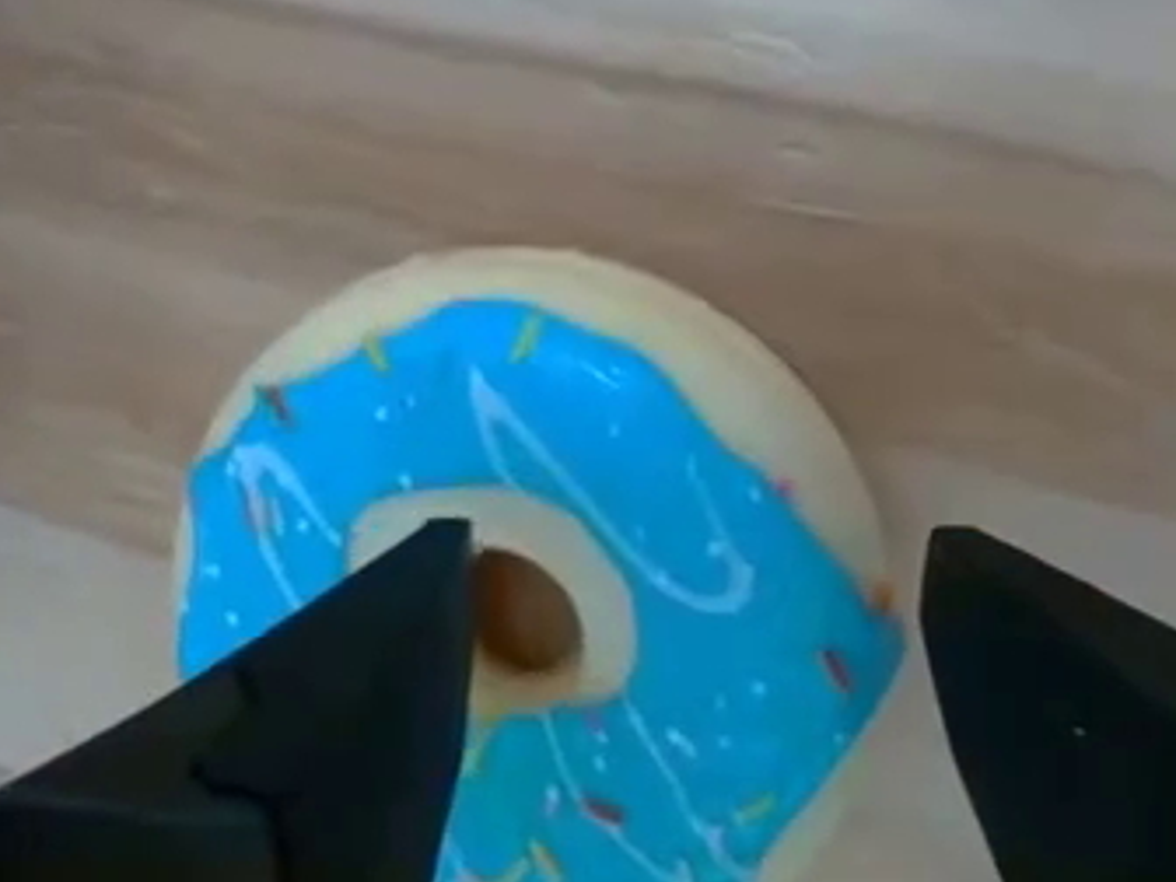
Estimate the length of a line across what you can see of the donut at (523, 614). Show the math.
Physical span ≈ 7.8 cm
Edge pixels: (304, 315), (796, 870)
Span in the image = √((796 - 304)² + (870 - 315)²) = 742 px
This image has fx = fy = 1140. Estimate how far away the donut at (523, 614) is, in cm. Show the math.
Depth = focal length · physical span / span in the image = 1140 · 7.8 / 742 = 12.0 cm
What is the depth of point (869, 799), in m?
0.144
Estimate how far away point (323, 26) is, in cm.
14.4
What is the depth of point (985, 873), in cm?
14.1
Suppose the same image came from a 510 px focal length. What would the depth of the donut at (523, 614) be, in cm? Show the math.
Depth = focal length · physical span / span in the image = 510 · 7.8 / 742 = 5.4 cm
